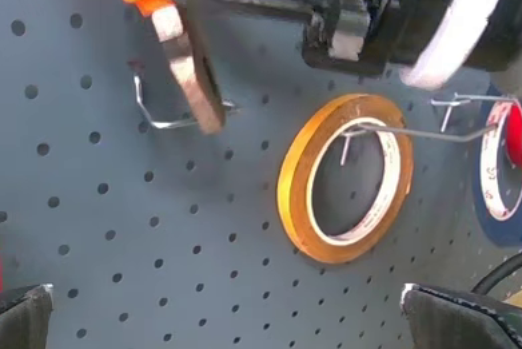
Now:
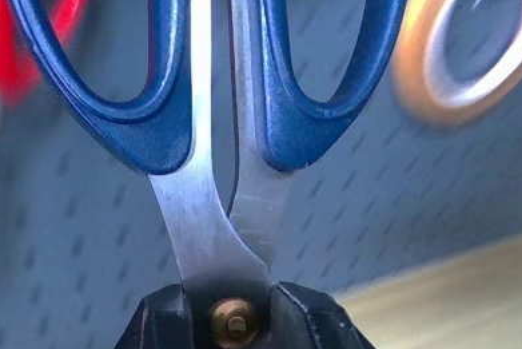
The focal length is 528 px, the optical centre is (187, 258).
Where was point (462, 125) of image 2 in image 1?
[359, 258]
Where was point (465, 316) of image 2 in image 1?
out of view
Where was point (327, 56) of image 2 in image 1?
[220, 230]
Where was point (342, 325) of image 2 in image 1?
on the gripper
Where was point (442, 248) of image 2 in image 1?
out of view
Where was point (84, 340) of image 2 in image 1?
out of view
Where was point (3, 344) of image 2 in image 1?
out of view
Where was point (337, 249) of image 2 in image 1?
out of view
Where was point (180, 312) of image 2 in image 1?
on the gripper
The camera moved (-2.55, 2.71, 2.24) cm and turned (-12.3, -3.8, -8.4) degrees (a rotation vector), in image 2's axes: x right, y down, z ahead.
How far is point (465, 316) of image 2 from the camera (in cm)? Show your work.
In image 1: out of view, so can't triangulate
Depth by eye ~ 37.7 cm
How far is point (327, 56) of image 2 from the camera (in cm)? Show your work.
In image 1: (220, 230)
Lens distortion: small
Corrected for the turn = (220, 230) rotated by (12.3, 3.8, 8.4) degrees = (270, 121)
Shift in y = 121 - 56 = 65 px
Pixels from centre = 121 - 258 = -137 px
Depth = (focal length * move down - pixels from centre * move ahead) / shift = (528 * 2.71 - (-137) * 2.24) / 65 = (1430.88 - (-306.88)) / 65 = 1737.76 / 65 = 26.7 cm
